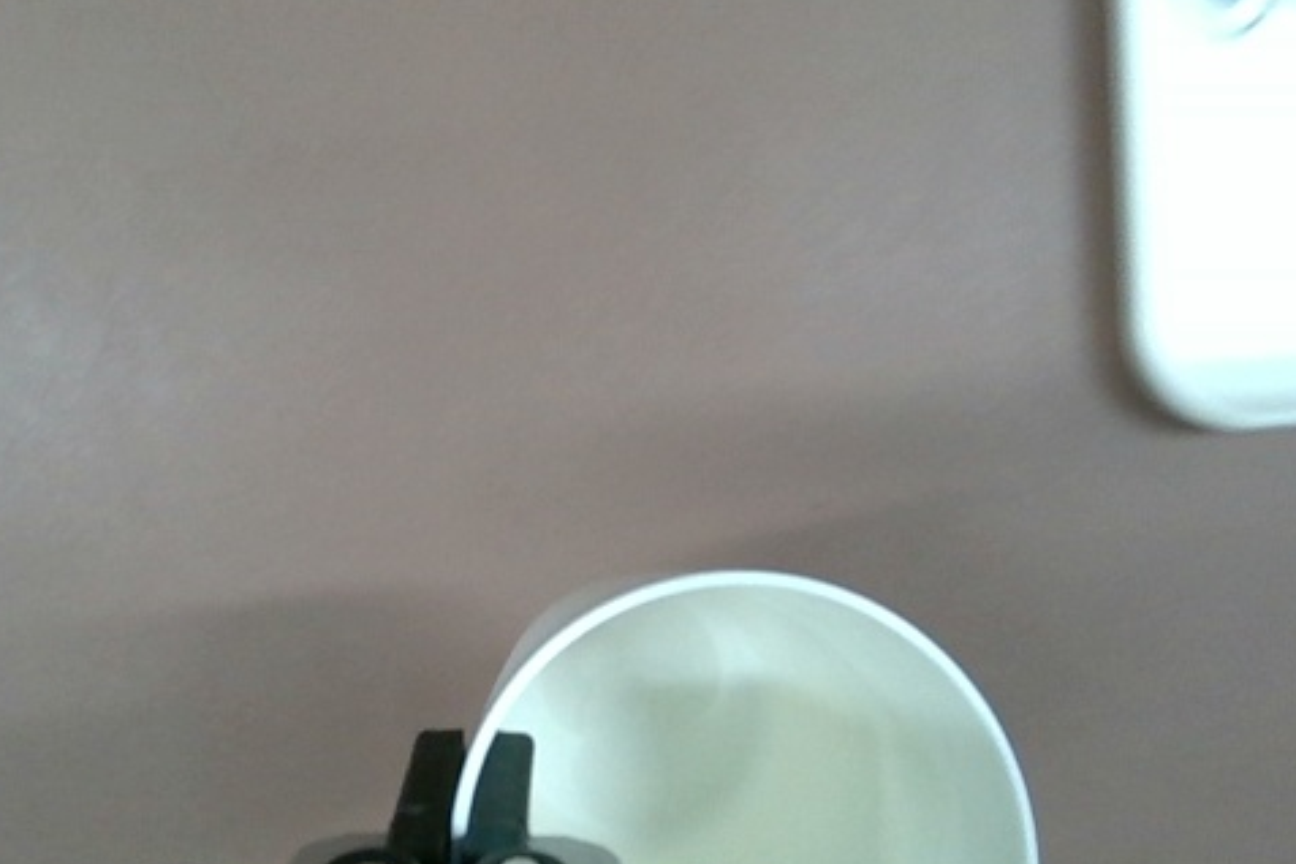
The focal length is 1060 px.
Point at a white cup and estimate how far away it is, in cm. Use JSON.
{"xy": [753, 726], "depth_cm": 20.6}
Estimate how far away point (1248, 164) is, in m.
0.315
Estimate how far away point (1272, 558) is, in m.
0.322
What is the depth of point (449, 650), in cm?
30.6
